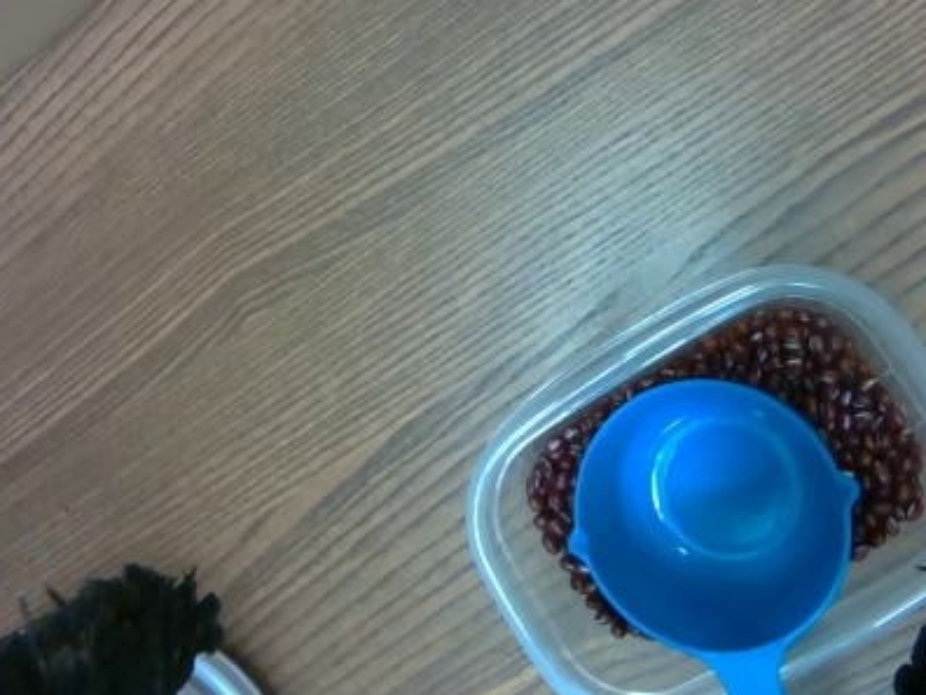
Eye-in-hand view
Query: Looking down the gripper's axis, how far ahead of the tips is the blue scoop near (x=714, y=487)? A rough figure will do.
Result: 0.15 metres
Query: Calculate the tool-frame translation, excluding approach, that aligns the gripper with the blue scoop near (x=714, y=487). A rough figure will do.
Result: Right 0.05 metres and down 0.09 metres
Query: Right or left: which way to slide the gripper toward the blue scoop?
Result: Right
